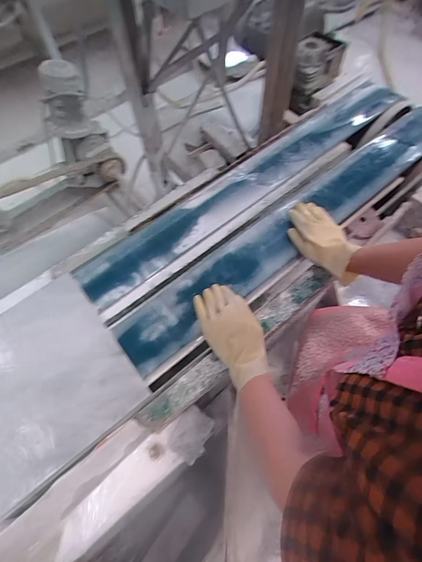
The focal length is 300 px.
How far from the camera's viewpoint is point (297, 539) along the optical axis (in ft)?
0.698

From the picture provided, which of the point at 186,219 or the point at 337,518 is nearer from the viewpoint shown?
the point at 337,518

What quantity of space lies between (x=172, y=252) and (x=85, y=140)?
41.17 inches

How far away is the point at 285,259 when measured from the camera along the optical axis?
0.609 m

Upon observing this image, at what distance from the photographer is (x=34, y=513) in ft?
1.425

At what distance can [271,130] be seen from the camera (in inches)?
36.05

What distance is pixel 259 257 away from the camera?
1.997ft

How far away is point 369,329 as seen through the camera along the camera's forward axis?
0.642 metres

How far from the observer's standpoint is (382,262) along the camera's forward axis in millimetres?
479

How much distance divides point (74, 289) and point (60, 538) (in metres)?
0.402

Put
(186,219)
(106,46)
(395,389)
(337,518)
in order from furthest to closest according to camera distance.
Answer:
(106,46) > (186,219) > (395,389) > (337,518)

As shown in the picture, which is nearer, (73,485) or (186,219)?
(73,485)

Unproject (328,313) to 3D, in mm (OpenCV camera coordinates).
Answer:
(288, 80, 738)

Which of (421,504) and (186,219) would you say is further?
(186,219)

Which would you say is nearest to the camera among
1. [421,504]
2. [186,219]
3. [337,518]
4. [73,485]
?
[421,504]

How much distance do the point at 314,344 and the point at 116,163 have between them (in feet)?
3.793

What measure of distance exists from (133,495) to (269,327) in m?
0.352

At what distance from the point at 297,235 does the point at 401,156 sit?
0.380 meters

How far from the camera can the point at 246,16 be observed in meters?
0.831

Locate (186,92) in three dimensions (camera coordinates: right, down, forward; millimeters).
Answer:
(-166, -1257, 2004)

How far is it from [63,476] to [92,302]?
283mm

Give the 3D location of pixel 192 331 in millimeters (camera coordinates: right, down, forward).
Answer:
(-34, 93, 548)

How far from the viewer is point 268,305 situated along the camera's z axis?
563 millimetres
